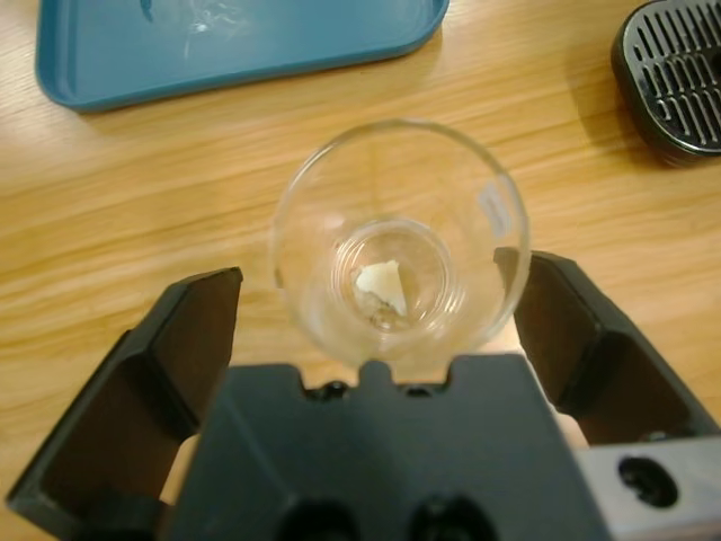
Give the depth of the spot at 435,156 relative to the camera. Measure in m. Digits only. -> 0.103
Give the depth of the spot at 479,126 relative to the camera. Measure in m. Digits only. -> 0.181
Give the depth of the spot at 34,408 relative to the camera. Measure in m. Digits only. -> 0.177
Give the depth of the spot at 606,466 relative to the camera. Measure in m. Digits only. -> 0.046
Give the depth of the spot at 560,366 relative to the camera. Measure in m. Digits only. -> 0.084
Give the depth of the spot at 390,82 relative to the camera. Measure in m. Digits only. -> 0.186
